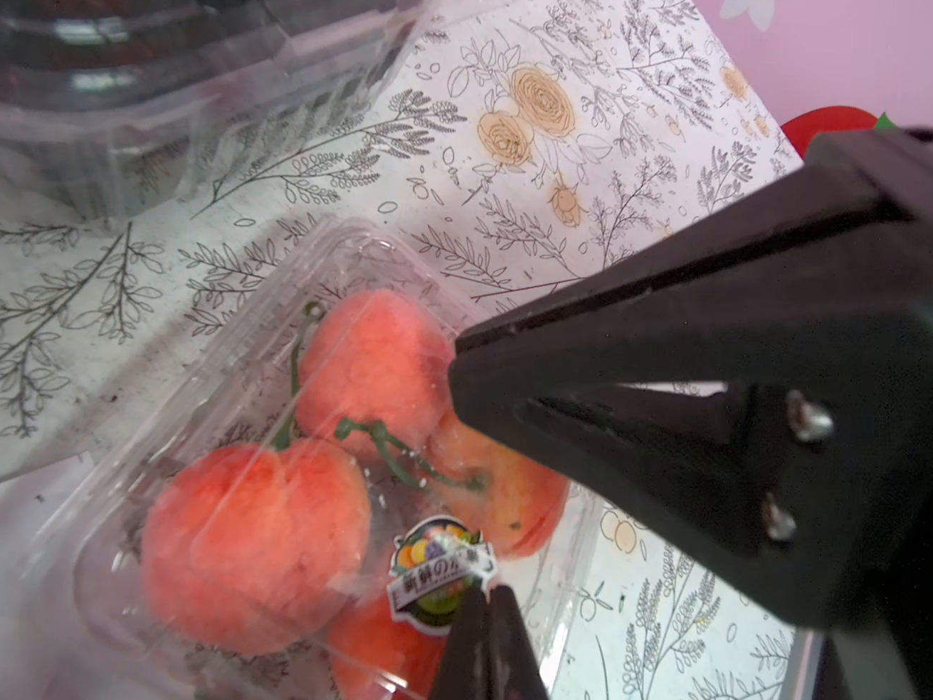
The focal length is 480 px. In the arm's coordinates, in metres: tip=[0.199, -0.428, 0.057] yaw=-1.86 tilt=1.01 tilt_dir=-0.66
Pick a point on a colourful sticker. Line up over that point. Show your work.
Colourful sticker: at (440, 574)
Spot straight below the gripper: (415, 595)
Offset right in the image ~ -0.012 m, after correcting for the viewing angle (in raw pixels, the point is right of the landing spot)
Offset up in the image ~ 0.005 m
Image right, in the arm's axes = (cos(yaw), sin(yaw)) = (cos(-1.86), sin(-1.86)) = (-0.285, -0.958)
Image up, in the arm's axes = (-sin(yaw), cos(yaw)) = (0.958, -0.285)
Move = offset right * image right + offset up * image up = -0.012 * (-0.285, -0.958) + 0.005 * (0.958, -0.285) = (0.008, 0.010) m
New position = tip + move = (0.199, -0.428) + (0.008, 0.010) = (0.207, -0.418) m
Distance to move = sqrt(0.008**2 + 0.010**2) = 0.013 m
Already lined up (within 0.02 m)? 0.013 < 0.02, so yes
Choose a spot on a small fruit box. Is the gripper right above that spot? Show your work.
Small fruit box: at (300, 481)
Spot straight below the gripper: (415, 595)
Offset right in the image ~ -0.039 m
Offset up in the image ~ 0.021 m
Image right, in the arm's axes = (cos(yaw), sin(yaw)) = (cos(-1.86), sin(-1.86)) = (-0.285, -0.958)
Image up, in the arm's axes = (-sin(yaw), cos(yaw)) = (0.958, -0.285)
Move = offset right * image right + offset up * image up = -0.039 * (-0.285, -0.958) + 0.021 * (0.958, -0.285) = (0.031, 0.031) m
New position = tip + move = (0.199, -0.428) + (0.031, 0.031) = (0.230, -0.397) m
Distance to move = sqrt(0.031**2 + 0.031**2) = 0.044 m
Lined up (within 0.02 m)? 0.044 >= 0.02, so no
